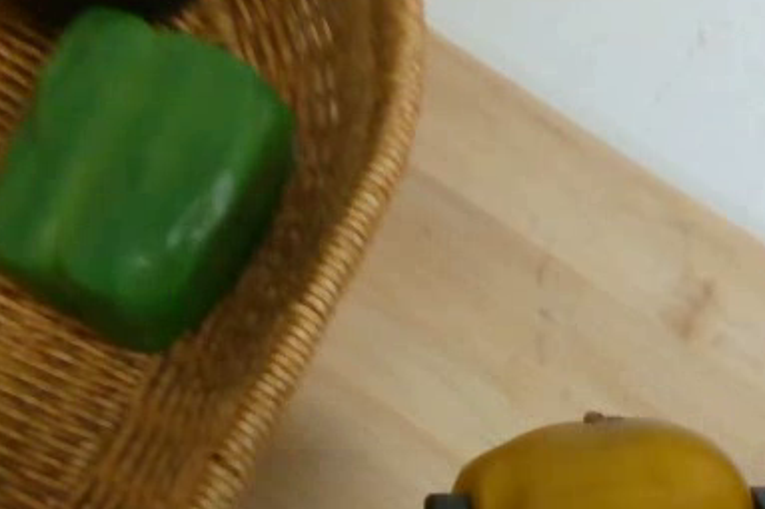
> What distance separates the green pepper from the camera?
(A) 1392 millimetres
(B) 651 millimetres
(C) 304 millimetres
C
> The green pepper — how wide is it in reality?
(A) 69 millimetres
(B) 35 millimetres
A
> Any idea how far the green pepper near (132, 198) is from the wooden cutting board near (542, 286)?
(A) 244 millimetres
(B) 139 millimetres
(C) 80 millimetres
B
